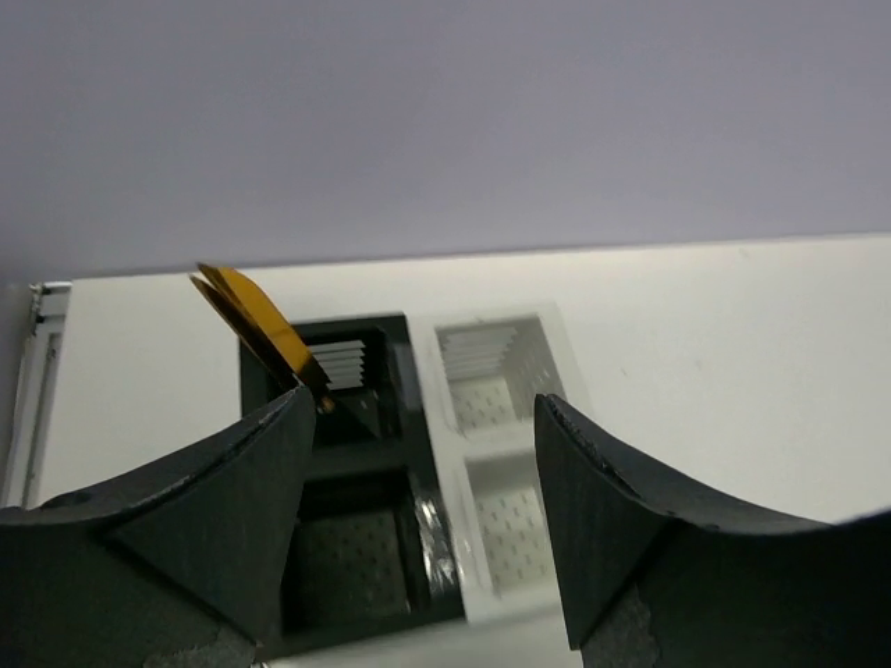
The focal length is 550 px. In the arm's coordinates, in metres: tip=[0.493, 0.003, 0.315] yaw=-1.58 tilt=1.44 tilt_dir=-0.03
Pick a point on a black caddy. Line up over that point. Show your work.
Black caddy: pixel (350, 558)
Where the gripper would land: (381, 566)
Offset right in the image ≈ -0.022 m
Offset up in the image ≈ 0.005 m
Image right, in the arm's axes = (cos(yaw), sin(yaw)) = (cos(-1.58), sin(-1.58)) = (-0.009, -1.000)
Image up, in the arm's axes = (-sin(yaw), cos(yaw)) = (1.000, -0.009)
Move = offset right × image right + offset up × image up = -0.022 × (-0.009, -1.000) + 0.005 × (1.000, -0.009) = (0.005, 0.022) m
New position = tip + move = (0.493, 0.003) + (0.005, 0.022) = (0.498, 0.025) m
Length of the move = √(0.005² + 0.022²) = 0.023 m
Lined up before moving (within 0.02 m)? 0.023 ≥ 0.02, so no
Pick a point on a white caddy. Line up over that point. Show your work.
White caddy: pixel (501, 461)
Where the gripper would land: (381, 566)
Offset right in the image ≈ 0.069 m
Offset up in the image ≈ 0.051 m
Image right, in the arm's axes = (cos(yaw), sin(yaw)) = (cos(-1.58), sin(-1.58)) = (-0.009, -1.000)
Image up, in the arm's axes = (-sin(yaw), cos(yaw)) = (1.000, -0.009)
Move = offset right × image right + offset up × image up = 0.069 × (-0.009, -1.000) + 0.051 × (1.000, -0.009) = (0.050, -0.069) m
New position = tip + move = (0.493, 0.003) + (0.050, -0.069) = (0.543, -0.066) m
Length of the move = √(0.050² + (-0.069)²) = 0.085 m
Lined up before moving (within 0.02 m)? 0.085 ≥ 0.02, so no
